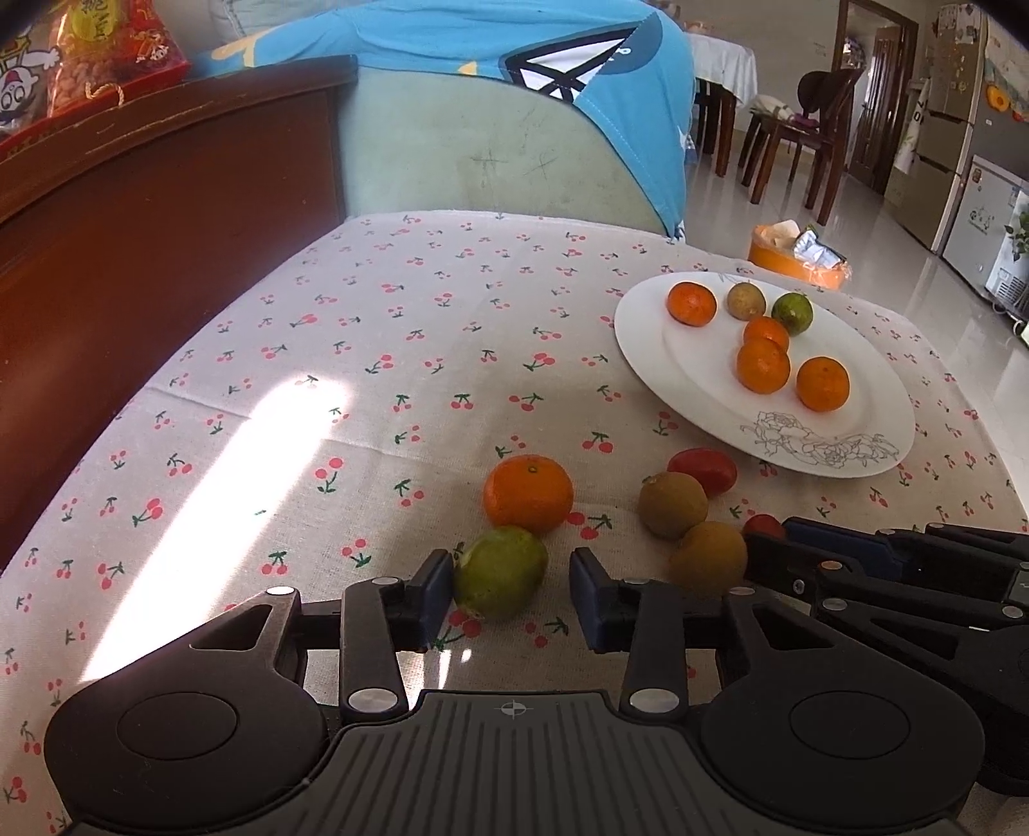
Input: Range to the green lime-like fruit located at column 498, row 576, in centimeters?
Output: About 14.7 centimeters.
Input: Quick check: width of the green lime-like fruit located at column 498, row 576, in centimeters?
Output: Approximately 2.6 centimeters.
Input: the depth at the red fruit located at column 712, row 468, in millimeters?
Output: About 194 millimeters.
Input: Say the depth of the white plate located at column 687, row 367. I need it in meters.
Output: Around 0.259 meters.
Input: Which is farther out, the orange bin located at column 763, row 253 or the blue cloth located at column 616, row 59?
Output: The orange bin is further.
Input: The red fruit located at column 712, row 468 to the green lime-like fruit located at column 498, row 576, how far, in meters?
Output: About 0.106 meters, straight-line.
